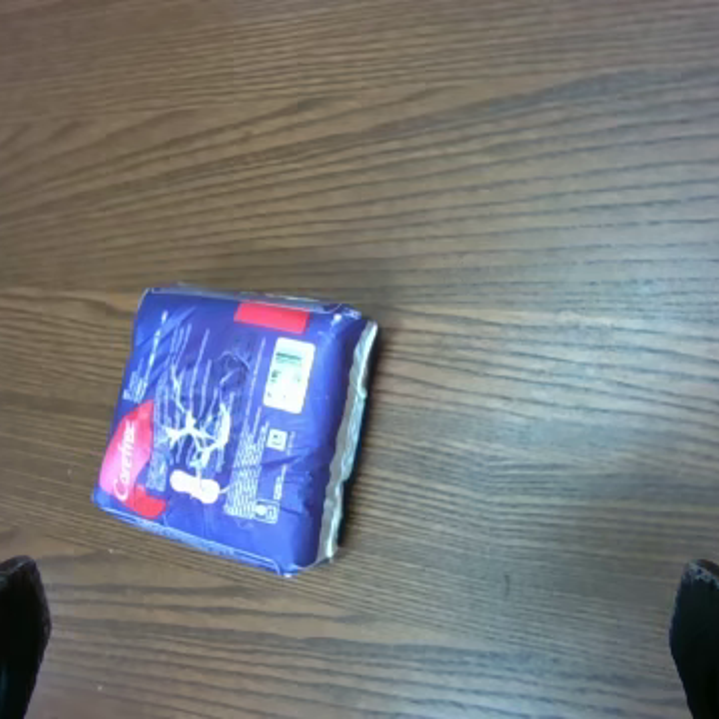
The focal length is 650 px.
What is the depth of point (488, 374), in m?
0.326
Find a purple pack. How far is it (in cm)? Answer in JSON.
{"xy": [230, 452], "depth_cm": 30.4}
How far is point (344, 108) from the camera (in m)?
0.370
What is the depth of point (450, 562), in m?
0.324
